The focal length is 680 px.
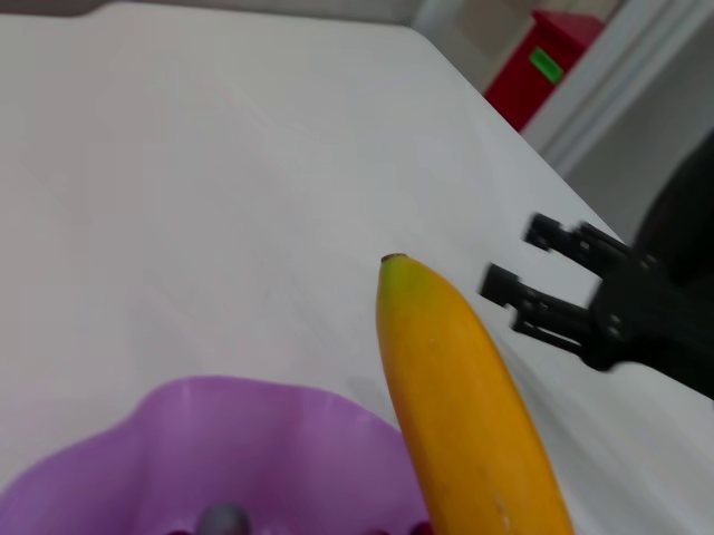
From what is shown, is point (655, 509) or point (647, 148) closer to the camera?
point (655, 509)

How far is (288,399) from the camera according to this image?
1.165 ft

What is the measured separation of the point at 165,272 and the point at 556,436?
0.29 meters

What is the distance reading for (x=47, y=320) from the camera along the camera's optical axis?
14.10 inches

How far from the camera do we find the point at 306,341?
433mm

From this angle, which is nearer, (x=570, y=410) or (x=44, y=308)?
(x=44, y=308)

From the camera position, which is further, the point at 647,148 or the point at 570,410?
the point at 647,148

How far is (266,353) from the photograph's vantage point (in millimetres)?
410

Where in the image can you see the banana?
(463, 402)

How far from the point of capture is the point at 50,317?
360mm

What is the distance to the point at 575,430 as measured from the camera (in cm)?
49.9

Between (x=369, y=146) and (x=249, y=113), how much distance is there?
119 millimetres

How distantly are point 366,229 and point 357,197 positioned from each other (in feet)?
0.12

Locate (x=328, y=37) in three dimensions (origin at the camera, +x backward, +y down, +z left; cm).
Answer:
(-73.5, -25.1, 2.3)

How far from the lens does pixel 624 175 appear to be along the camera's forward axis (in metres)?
1.22

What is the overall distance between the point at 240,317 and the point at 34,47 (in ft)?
0.85

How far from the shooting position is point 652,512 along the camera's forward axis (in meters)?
0.48

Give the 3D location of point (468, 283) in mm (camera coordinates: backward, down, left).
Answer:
(-561, 11, -98)
